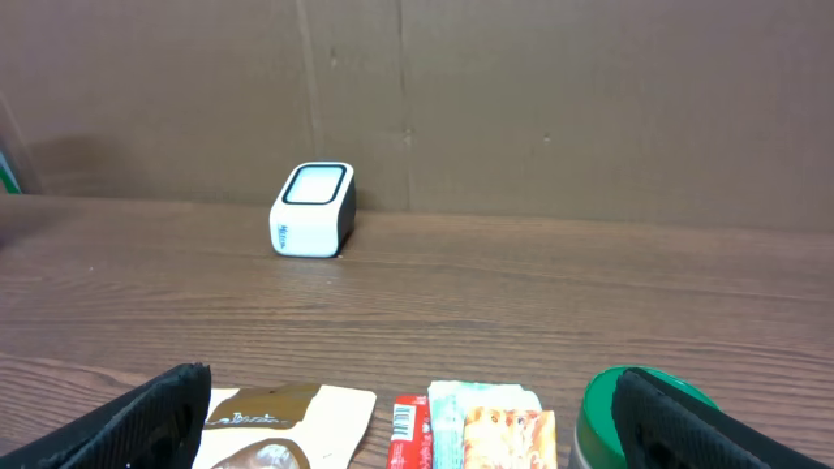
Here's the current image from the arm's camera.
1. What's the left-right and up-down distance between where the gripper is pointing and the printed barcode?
0.7 cm to the left and 17.2 cm down
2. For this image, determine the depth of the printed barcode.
around 30.4 cm
